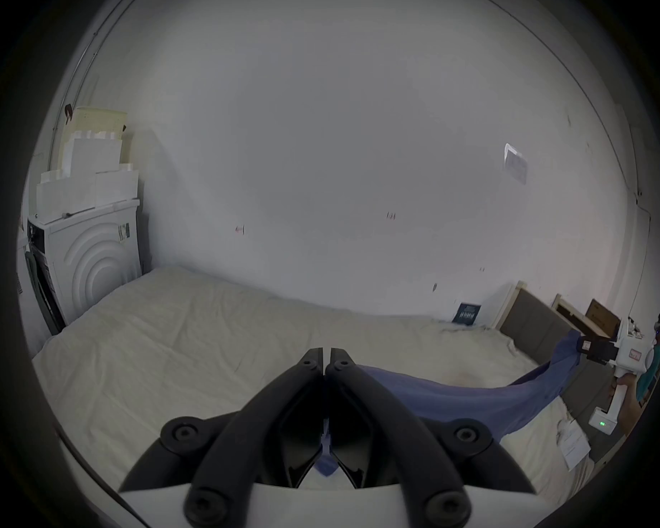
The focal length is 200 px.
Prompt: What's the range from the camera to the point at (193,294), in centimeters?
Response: Estimated at 72.1 cm.

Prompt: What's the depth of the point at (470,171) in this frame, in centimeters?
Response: Approximately 75.4 cm.

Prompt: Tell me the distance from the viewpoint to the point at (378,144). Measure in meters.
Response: I'd estimate 0.737 m.

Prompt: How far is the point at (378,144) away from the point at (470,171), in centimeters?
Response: ~47.2 cm

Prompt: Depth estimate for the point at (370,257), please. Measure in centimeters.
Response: Somewhere near 90.2 cm.

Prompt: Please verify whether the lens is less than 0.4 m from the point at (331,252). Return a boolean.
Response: false

